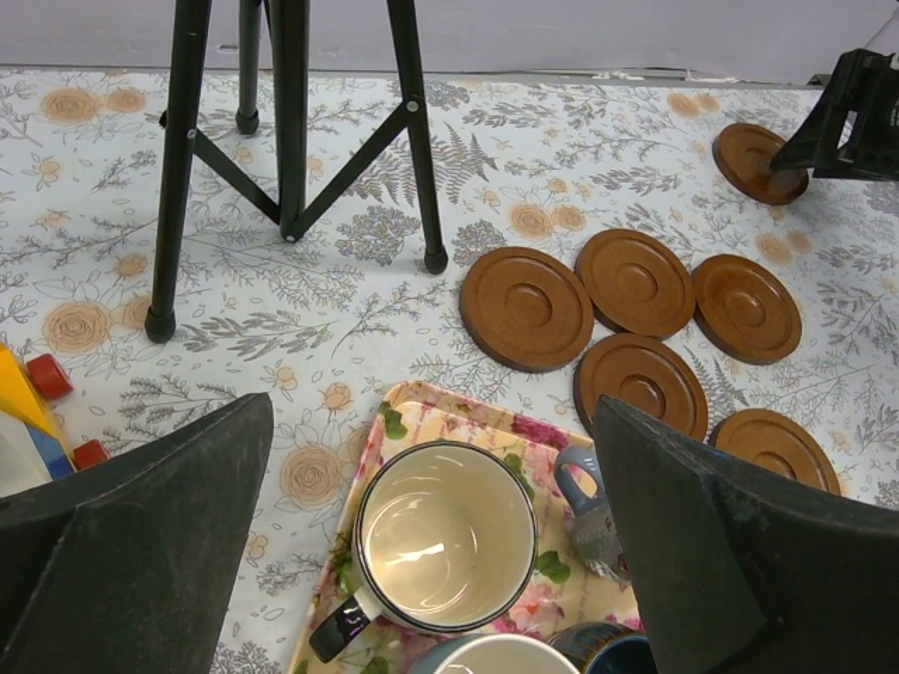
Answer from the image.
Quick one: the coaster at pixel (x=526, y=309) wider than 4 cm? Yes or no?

Yes.

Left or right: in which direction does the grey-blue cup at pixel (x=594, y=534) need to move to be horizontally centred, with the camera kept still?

Left.

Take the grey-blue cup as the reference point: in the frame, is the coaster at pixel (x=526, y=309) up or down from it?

Up.

